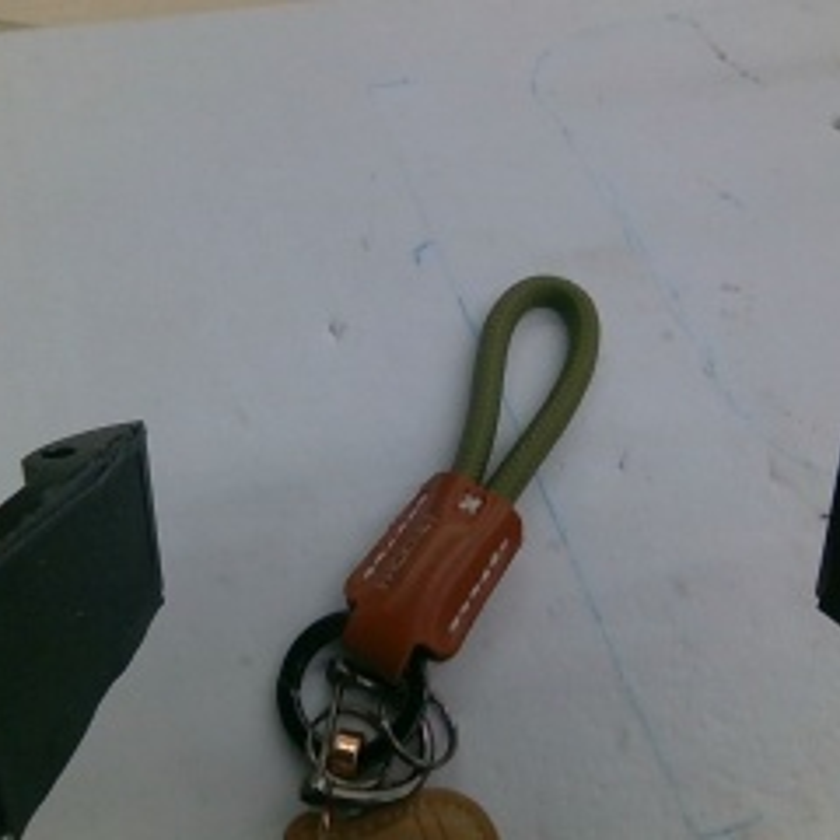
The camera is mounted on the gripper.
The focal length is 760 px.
Q1. I need the length of the brown tag @ (x=421, y=586).
A. 0.02 m
B. 0.04 m
C. 0.07 m
A1. B

Q2. Please work out how wide the brown tag @ (x=421, y=586) is.
A. 0.01 m
B. 0.04 m
C. 0.02 m
D. 0.07 m
A2. C

Q3. Say how far the keychain @ (x=379, y=740) is from the brown tag @ (x=421, y=586).
A. 0.05 m
B. 0.03 m
A3. B

